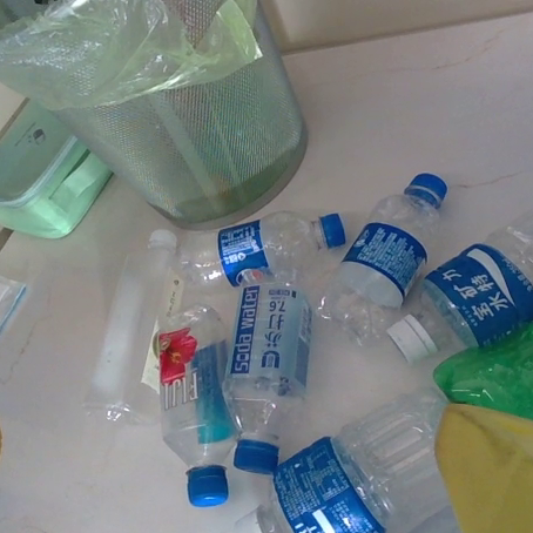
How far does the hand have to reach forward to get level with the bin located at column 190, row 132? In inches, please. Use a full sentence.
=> For the fingertips to be even with the bin located at column 190, row 132, the arm must advance 14.1 in.
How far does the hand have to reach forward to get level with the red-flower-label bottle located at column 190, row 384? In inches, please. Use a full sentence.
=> For the fingertips to be even with the red-flower-label bottle located at column 190, row 384, the arm must advance 8.7 in.
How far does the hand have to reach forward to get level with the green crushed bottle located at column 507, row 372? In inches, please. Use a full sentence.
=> For the fingertips to be even with the green crushed bottle located at column 507, row 372, the arm must advance 5.6 in.
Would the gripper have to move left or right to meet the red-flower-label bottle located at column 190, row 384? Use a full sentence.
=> Relative to the gripper, the red-flower-label bottle located at column 190, row 384 is on the left.
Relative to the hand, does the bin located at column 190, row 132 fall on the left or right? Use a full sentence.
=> The lateral correction needed for the bin located at column 190, row 132 is to the left.
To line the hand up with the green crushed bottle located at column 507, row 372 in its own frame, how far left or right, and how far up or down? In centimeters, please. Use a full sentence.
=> Move the gripper 17.1 cm to the right and 10.7 cm down.
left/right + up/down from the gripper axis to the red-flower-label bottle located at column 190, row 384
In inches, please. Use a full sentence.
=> Move the gripper 0.8 in to the left and 7.3 in down.
